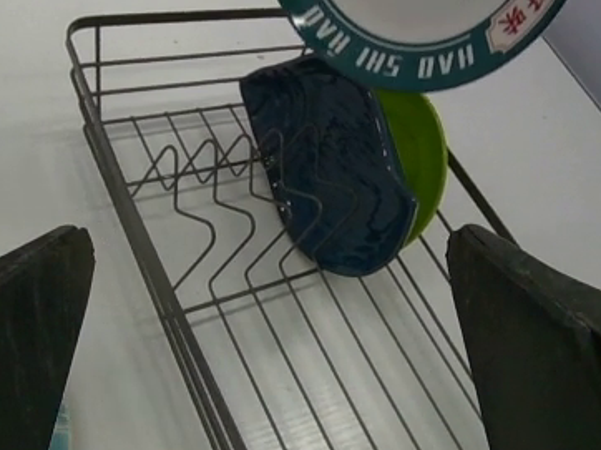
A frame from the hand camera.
(1) Which way should the gripper move sideways to get away from the rack located at (332, 392), left or right?
Solution: Left.
(2) Do your fingertips sit right of the green plate located at (414, 122)?
Solution: No.
(3) In the camera image, which side of the blue plate located at (332, 168) is the hand on: right or left?
Solution: Left.
(4) Which direction in the image, down or up, should the rack located at (332, 392) be moved toward the blue plate located at (332, 168)?
Solution: Up.
